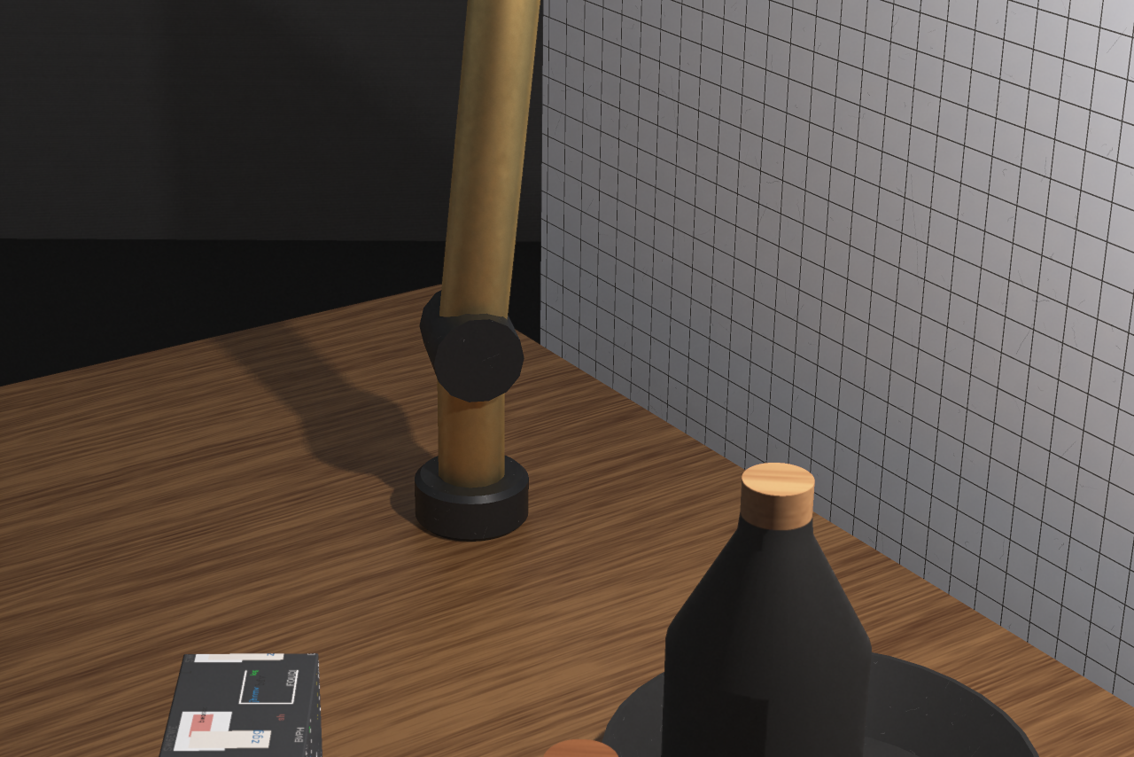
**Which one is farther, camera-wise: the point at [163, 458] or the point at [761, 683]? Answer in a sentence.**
From the camera's viewpoint, the farther of the point at [163, 458] and the point at [761, 683] is the point at [163, 458].

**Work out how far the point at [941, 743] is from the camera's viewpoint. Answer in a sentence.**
From where the picture was taken, the point at [941, 743] is about 1.24 m away.

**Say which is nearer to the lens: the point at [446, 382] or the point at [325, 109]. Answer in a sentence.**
Of the point at [446, 382] and the point at [325, 109], the lower depth value goes to the point at [446, 382].

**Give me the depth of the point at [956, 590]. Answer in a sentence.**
Measured from the camera, the point at [956, 590] is 1.60 m away.

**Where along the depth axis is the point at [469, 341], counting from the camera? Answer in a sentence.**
The point at [469, 341] lies at roughly 1.42 m from the camera.

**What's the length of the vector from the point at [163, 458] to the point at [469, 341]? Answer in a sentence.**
The straight-line distance between the point at [163, 458] and the point at [469, 341] is 0.30 m.

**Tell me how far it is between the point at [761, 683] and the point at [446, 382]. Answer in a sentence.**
The straight-line distance between the point at [761, 683] and the point at [446, 382] is 0.58 m.

